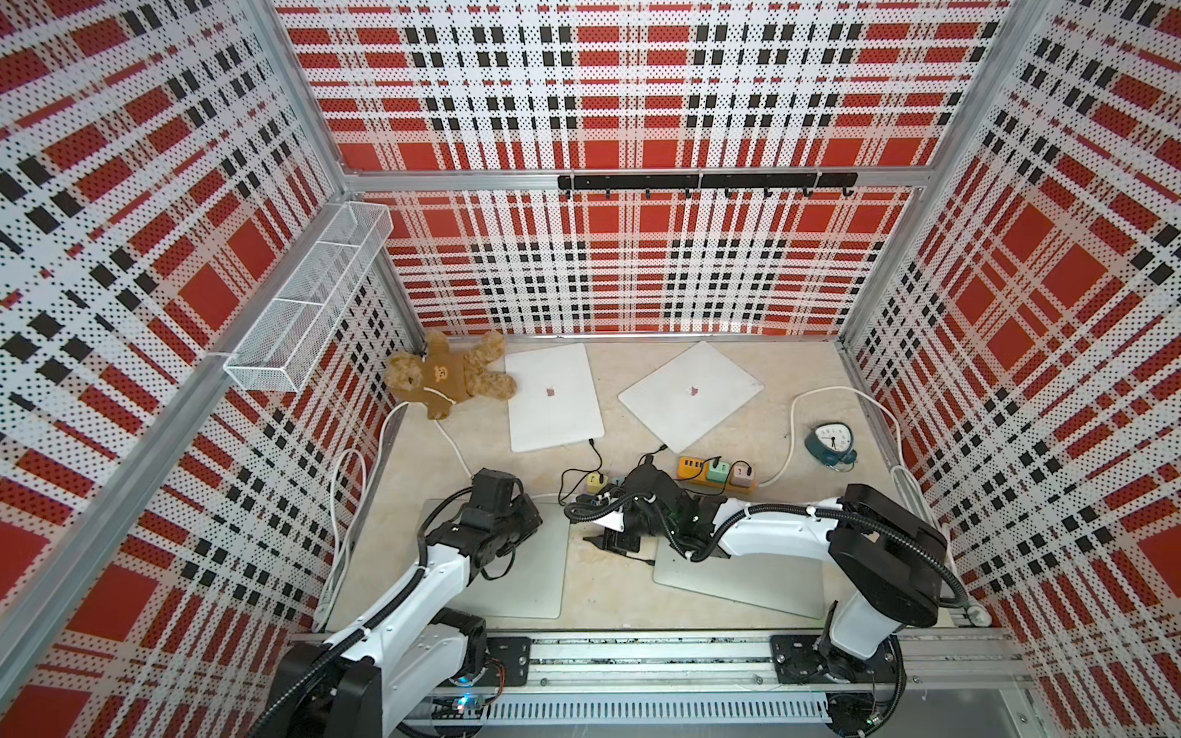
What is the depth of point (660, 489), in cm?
65.1
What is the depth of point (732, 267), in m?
1.125
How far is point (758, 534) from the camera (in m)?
0.555
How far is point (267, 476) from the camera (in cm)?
73.1
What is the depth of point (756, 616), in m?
0.801
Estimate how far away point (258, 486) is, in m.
0.717
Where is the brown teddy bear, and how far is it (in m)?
(440, 377), 1.047 m
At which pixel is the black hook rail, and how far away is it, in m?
(648, 183), 0.897 m
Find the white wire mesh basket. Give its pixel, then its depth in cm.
(280, 351), 69.5 cm
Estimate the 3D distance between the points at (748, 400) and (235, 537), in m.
1.004
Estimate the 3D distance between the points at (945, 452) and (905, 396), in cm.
16.5
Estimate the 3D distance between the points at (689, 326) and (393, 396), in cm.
80.6
